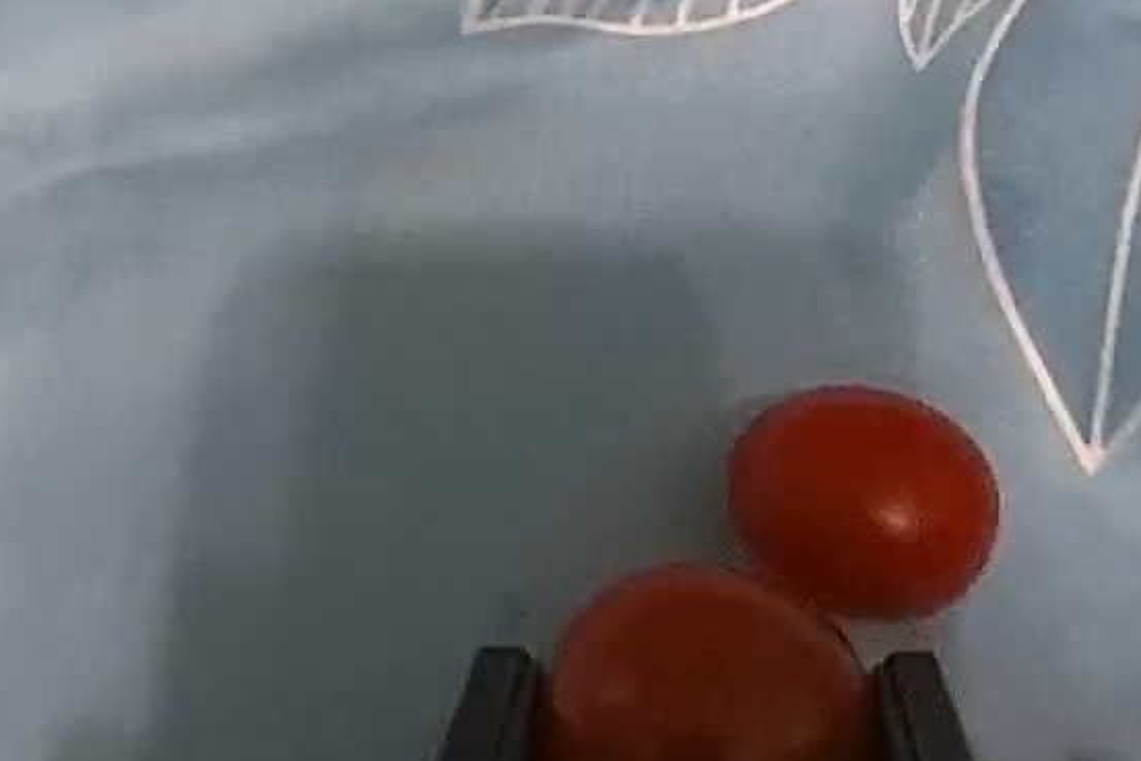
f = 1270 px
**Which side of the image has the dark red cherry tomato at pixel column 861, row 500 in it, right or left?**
right

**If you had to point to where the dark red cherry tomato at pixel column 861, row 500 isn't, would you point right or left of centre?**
left

